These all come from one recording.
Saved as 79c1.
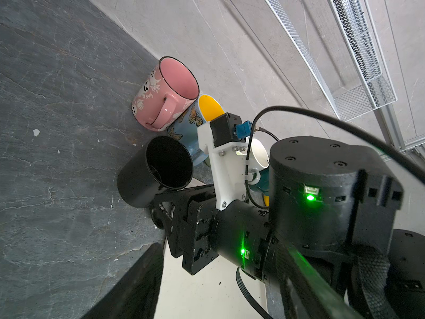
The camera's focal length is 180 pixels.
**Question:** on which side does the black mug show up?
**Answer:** Left.

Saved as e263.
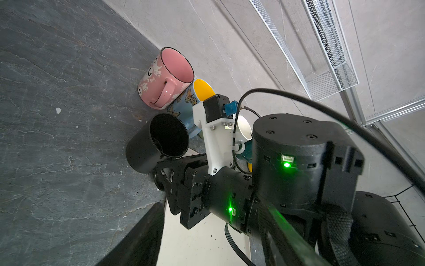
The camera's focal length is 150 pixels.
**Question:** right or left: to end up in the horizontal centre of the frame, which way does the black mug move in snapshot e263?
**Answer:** Right.

